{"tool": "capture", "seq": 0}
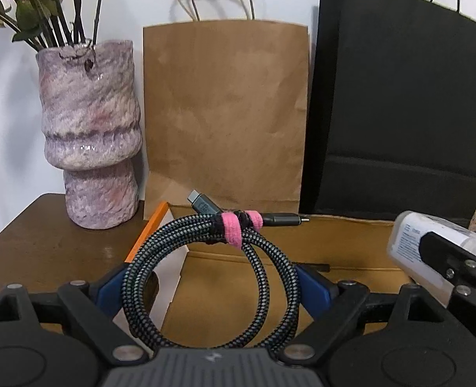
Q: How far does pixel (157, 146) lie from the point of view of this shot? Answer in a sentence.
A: Relative to the camera, pixel (157, 146) sits at a depth of 37.6cm.
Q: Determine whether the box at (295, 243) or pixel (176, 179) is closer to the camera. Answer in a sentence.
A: Between pixel (176, 179) and the box at (295, 243), the nearer to the camera turns out to be the box at (295, 243).
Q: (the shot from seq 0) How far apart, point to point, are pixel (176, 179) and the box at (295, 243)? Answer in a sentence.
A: The distance from pixel (176, 179) to the box at (295, 243) is 17.7cm.
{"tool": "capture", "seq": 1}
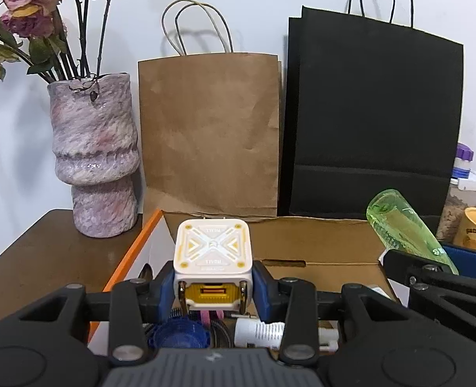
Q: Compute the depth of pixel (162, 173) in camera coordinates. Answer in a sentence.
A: The camera sees pixel (162, 173) at a depth of 43.8cm.
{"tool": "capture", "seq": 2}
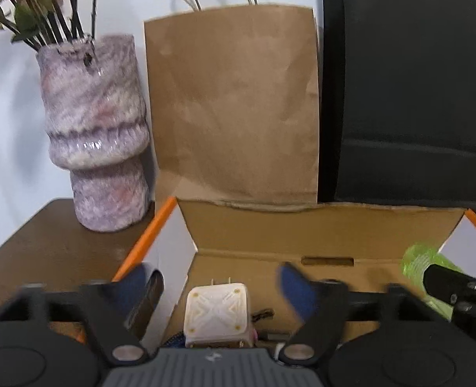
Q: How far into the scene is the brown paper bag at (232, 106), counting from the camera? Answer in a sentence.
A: The image puts the brown paper bag at (232, 106) at a depth of 31.9cm.
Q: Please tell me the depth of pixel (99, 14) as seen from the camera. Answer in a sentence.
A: The range from the camera to pixel (99, 14) is 33.3cm.
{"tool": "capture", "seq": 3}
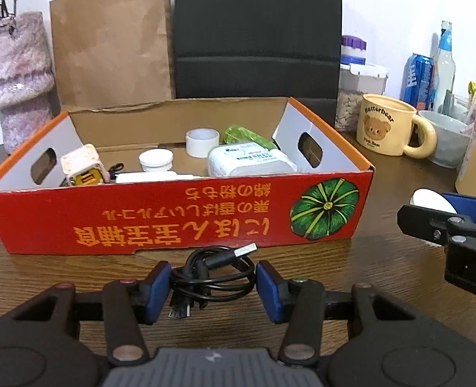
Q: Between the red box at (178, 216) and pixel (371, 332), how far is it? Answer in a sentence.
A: A string stretched from pixel (371, 332) to the red box at (178, 216) would measure 16.8cm.
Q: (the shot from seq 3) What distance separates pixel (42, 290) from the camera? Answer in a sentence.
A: Seen from the camera, pixel (42, 290) lies at a depth of 18.7cm.
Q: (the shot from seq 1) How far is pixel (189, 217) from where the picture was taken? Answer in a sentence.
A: From where the picture was taken, pixel (189, 217) is about 36.5cm away.
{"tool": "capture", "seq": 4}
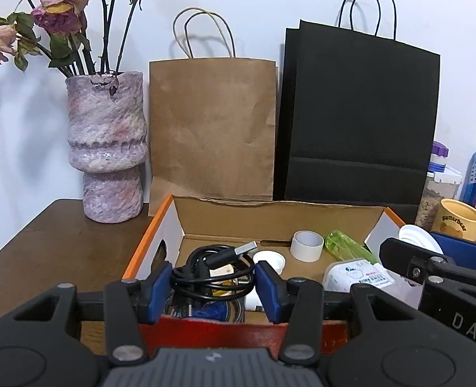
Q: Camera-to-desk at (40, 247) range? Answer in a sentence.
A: The range from the camera to the desk at (40, 247) is 36.6cm.
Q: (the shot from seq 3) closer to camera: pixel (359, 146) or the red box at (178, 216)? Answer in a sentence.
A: In the comparison between pixel (359, 146) and the red box at (178, 216), the closer to the camera is the red box at (178, 216).
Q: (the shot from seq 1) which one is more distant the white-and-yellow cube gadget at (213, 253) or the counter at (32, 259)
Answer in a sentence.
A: Measured from the camera, the farther of the white-and-yellow cube gadget at (213, 253) and the counter at (32, 259) is the counter.
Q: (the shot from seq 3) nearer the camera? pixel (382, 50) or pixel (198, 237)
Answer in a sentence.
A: Depth-wise, of pixel (382, 50) and pixel (198, 237), the nearer is pixel (198, 237).
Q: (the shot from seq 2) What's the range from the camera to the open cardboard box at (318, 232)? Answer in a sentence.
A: Seen from the camera, the open cardboard box at (318, 232) lies at a depth of 29.2cm.
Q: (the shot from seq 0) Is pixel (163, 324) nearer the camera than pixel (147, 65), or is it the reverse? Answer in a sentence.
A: Looking at pixel (163, 324) and pixel (147, 65), what sits nearer the lens is pixel (163, 324).
